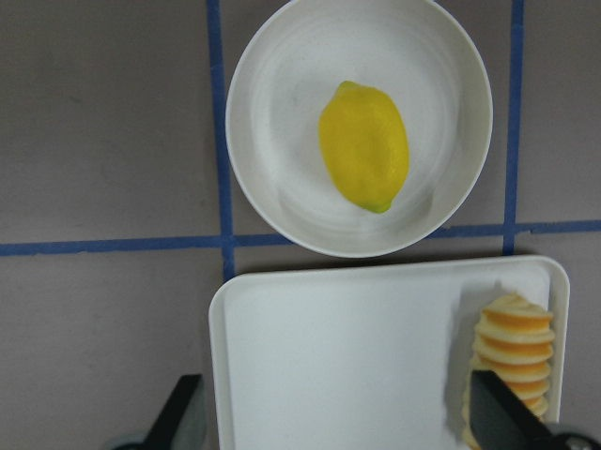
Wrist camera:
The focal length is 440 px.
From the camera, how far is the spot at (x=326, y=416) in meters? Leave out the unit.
0.392

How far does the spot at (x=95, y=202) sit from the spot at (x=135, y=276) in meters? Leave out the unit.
0.067

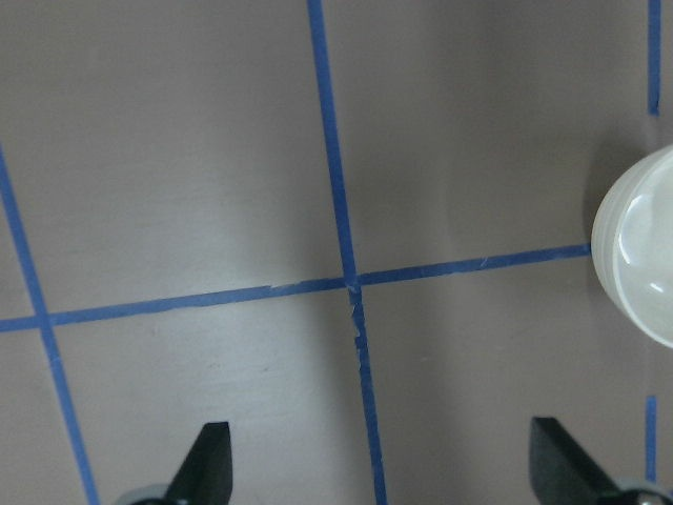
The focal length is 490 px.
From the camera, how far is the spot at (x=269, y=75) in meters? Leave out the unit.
0.346

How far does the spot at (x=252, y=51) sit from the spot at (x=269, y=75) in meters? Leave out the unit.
0.020

